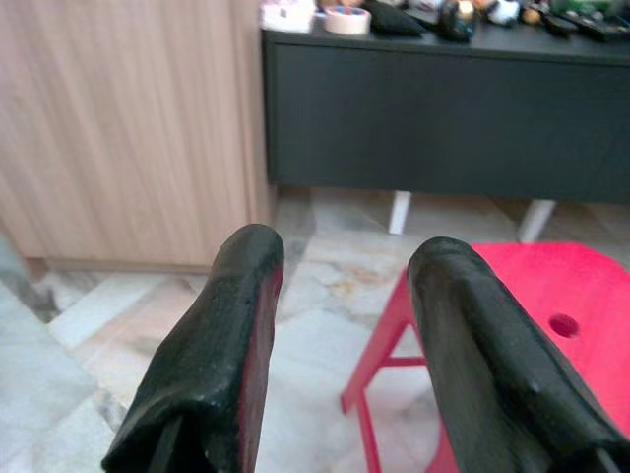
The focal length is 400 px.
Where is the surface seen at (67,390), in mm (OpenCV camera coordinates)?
(-487, 299, 778)

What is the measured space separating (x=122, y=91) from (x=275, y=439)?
66.0cm

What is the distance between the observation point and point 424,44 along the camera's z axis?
0.781 metres

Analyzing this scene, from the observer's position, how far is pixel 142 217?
84.3cm

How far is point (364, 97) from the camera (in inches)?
33.05

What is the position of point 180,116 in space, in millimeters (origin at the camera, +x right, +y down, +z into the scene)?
(-237, -205, 692)

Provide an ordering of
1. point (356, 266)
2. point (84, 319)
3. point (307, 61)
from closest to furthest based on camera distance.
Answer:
point (307, 61)
point (84, 319)
point (356, 266)

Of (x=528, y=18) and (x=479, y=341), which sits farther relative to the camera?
(x=528, y=18)

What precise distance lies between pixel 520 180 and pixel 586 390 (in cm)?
100.9

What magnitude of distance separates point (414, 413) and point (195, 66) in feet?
2.428

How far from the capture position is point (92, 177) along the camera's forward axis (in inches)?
30.67

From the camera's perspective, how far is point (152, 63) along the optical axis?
0.632 meters

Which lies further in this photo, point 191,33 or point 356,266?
point 356,266

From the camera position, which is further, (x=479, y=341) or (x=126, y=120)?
(x=126, y=120)

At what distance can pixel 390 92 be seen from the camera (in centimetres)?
83.4

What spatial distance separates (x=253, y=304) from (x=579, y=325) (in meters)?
0.449

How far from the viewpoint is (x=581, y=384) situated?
0.201 ft

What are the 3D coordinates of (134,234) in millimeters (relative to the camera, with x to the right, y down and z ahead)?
(-401, -5, 875)

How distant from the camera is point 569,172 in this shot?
0.940m

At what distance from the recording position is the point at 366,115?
0.864 m

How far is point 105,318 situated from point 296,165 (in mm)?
555

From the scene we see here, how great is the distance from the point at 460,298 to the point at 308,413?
2.529 feet

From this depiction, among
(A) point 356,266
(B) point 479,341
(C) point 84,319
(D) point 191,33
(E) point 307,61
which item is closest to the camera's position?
(B) point 479,341
